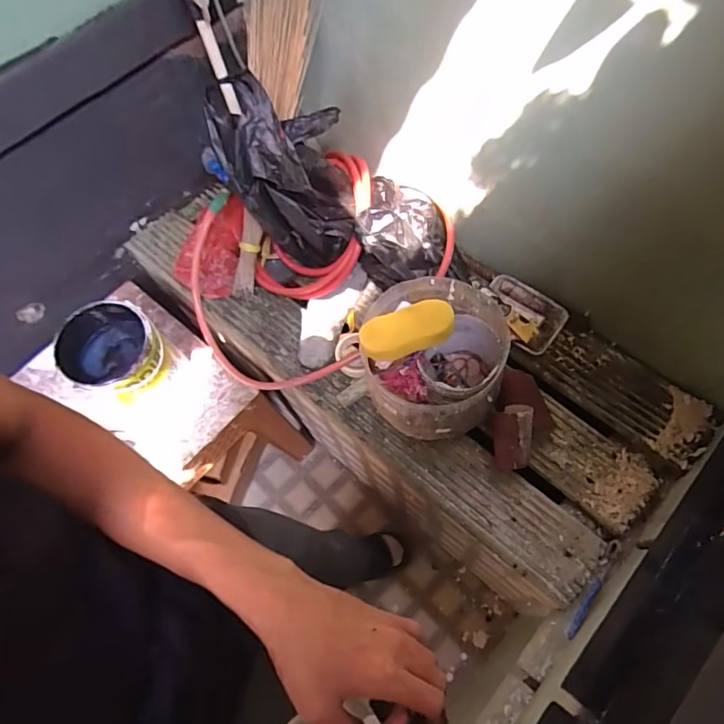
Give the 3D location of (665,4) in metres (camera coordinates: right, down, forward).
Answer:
(0.333, -0.382, 0.556)

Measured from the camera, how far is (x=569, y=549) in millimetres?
827

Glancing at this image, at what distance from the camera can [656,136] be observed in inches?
26.40

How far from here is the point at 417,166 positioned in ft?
3.454

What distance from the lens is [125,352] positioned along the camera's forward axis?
107.6 centimetres

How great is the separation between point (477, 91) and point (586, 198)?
0.251 metres

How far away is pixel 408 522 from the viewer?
1.379m

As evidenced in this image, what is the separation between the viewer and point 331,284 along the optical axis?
3.538 feet

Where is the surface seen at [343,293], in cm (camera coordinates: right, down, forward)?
(-3.1, -13.3, 106.7)

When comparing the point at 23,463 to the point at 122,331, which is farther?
the point at 122,331

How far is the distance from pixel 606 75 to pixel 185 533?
0.717 m

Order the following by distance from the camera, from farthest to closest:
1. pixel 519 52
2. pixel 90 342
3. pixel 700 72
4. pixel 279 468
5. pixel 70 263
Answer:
pixel 279 468 > pixel 70 263 > pixel 90 342 > pixel 519 52 > pixel 700 72

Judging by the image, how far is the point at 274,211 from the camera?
1.002m

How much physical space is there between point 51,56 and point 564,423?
3.587 feet

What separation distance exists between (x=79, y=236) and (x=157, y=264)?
0.504 feet

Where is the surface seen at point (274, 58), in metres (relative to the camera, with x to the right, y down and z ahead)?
(-0.145, -0.526, 0.979)

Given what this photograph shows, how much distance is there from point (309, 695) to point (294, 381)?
744 millimetres

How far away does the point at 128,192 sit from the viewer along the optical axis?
3.922 ft

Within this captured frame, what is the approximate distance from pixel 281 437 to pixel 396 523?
1.329ft

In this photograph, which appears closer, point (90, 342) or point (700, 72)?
point (700, 72)

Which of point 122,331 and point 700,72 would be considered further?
point 122,331

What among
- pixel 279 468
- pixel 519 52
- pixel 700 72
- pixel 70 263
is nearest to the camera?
pixel 700 72

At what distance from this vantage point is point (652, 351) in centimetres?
91.4
